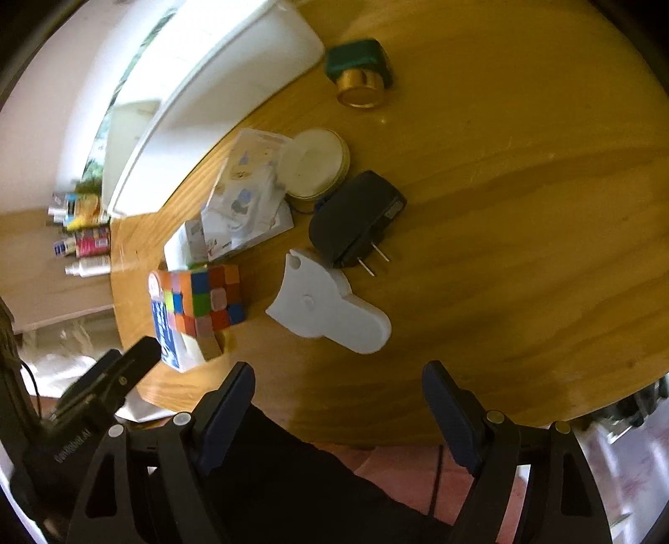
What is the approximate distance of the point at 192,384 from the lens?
31.5cm

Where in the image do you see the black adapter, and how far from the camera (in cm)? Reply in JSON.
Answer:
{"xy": [356, 218], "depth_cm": 14.5}

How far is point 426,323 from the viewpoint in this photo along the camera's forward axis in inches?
6.35

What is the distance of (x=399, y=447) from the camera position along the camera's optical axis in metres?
0.19

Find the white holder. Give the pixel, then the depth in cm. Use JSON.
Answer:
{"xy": [330, 314], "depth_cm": 17.8}

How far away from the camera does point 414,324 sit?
16.5cm

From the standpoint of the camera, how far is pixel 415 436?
7.03 inches

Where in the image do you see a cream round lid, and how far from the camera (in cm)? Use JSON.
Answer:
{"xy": [316, 163], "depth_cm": 15.7}

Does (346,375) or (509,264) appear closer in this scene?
(509,264)

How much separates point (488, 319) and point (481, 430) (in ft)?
0.32

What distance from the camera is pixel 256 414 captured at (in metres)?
0.25

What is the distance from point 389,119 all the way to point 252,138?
0.09 meters

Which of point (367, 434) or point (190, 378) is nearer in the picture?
point (367, 434)

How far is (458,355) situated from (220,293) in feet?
0.63

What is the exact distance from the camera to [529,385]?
5.31 inches

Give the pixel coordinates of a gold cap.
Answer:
(360, 71)

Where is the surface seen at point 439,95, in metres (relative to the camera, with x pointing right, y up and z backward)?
(0.068, 0.135, -0.126)

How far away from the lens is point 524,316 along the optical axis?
13.2 centimetres

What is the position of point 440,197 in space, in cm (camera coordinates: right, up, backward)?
(6.3, 6.0, -14.3)

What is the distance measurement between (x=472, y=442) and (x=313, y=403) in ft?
0.57

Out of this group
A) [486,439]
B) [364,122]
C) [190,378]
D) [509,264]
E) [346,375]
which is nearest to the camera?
[486,439]
